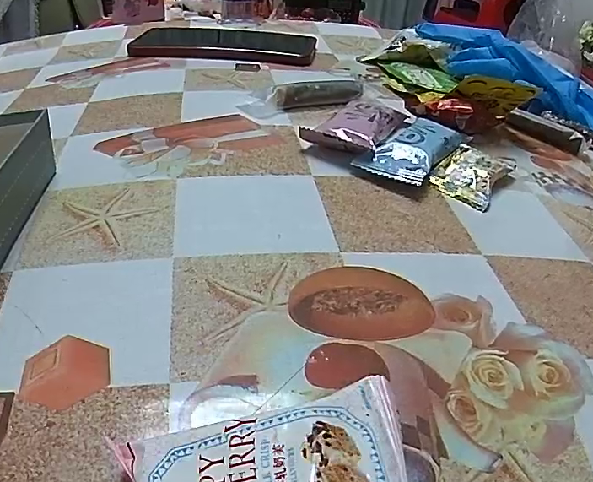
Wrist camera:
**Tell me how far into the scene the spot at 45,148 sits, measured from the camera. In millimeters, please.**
231

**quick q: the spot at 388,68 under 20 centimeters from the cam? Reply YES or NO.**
NO

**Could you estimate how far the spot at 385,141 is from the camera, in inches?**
10.8

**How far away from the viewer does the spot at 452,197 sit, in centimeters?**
25.7

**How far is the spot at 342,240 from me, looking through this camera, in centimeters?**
21.4

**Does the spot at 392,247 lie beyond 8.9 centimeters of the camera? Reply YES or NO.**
YES

